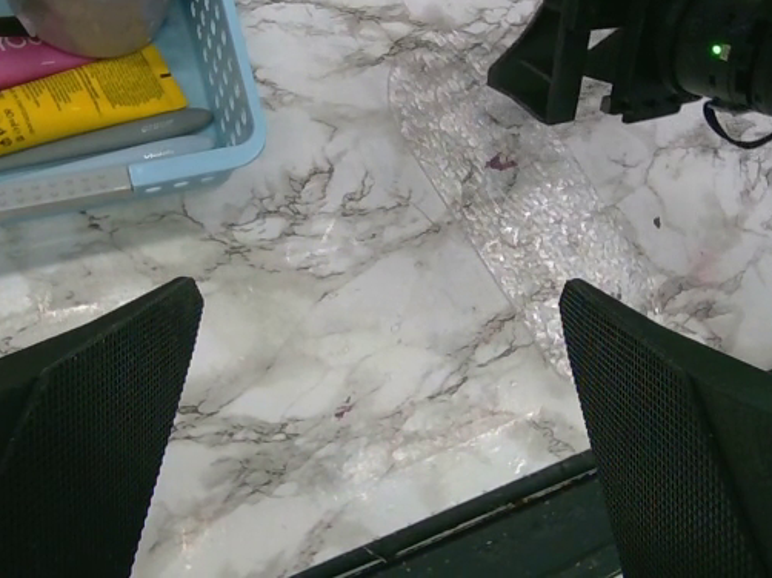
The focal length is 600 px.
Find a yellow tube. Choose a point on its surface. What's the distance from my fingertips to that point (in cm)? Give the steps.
Where the fingertips would meet: pixel (379, 293), depth: about 14.9 cm
Yellow tube: pixel (99, 94), depth: about 32.9 cm
Ahead = object depth - fingertip depth = 32.9 - 14.9 = 18.0 cm
Right of the fingertips: about -16.2 cm
Down from the fingertips: about -8.6 cm
Total distance = sqrt(ahead^2 + right^2 + down^2) = sqrt(18.0^2 + (-16.2)^2 + (-8.6)^2) = 25.7 cm
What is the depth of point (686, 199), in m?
0.503
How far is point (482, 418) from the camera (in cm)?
38.9
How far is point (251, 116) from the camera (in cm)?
29.4
